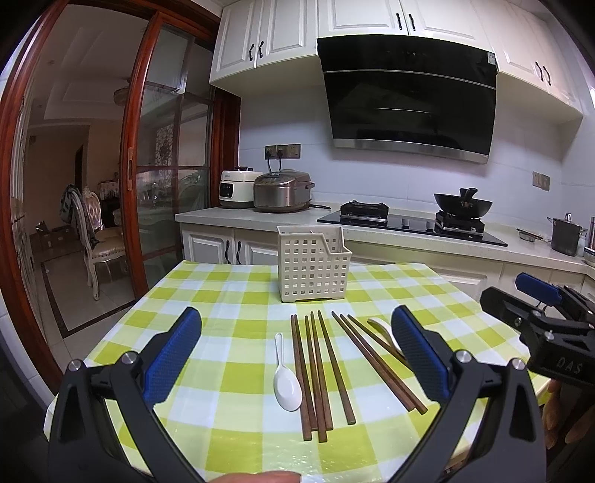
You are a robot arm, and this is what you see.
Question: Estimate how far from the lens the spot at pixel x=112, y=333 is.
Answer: ~29.5 cm

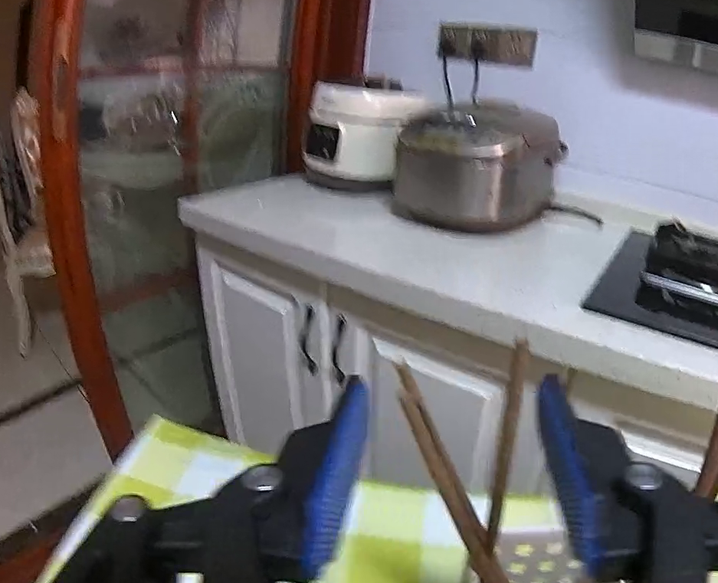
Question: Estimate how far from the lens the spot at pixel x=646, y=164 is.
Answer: ~85.0 cm

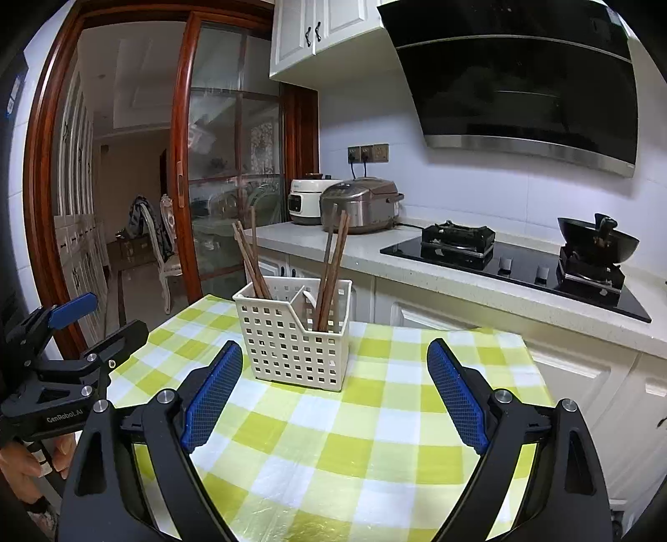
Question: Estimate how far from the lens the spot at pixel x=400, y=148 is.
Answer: ~109.9 cm

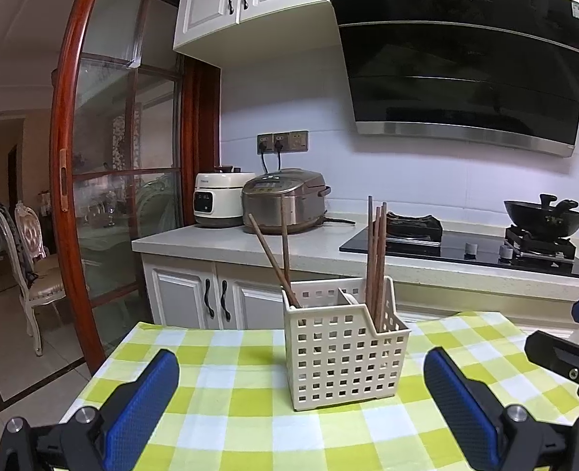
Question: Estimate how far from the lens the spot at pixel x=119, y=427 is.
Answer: ~5.5 cm

